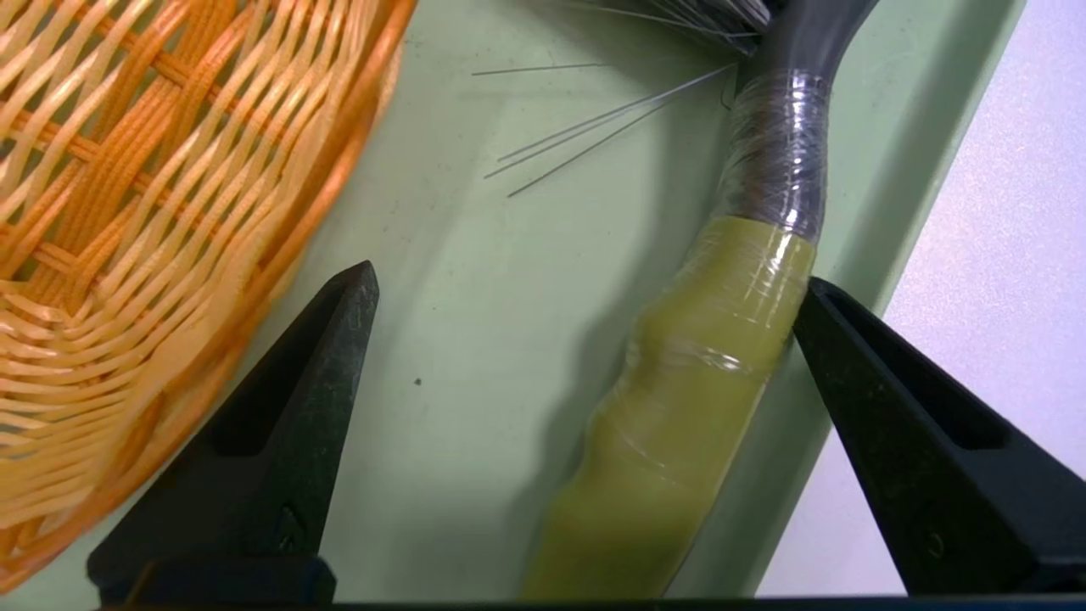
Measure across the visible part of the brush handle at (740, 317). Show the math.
True size ≈ 2.4 cm
Opposite edges: (667, 285), (788, 339)
Apparent size = sqrt((788 - 667)^2 + (339 - 285)^2) = 133 px
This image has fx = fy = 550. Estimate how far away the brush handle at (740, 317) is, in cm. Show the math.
Depth = focal length * true size / apparent size = 550 * 2.4 / 133 = 9.9 cm
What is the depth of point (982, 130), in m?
0.131
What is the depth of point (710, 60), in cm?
12.6
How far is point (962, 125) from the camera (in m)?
0.126
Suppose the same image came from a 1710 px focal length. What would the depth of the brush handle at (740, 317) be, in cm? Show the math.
Depth = focal length * true size / apparent size = 1710 * 2.4 / 133 = 30.9 cm
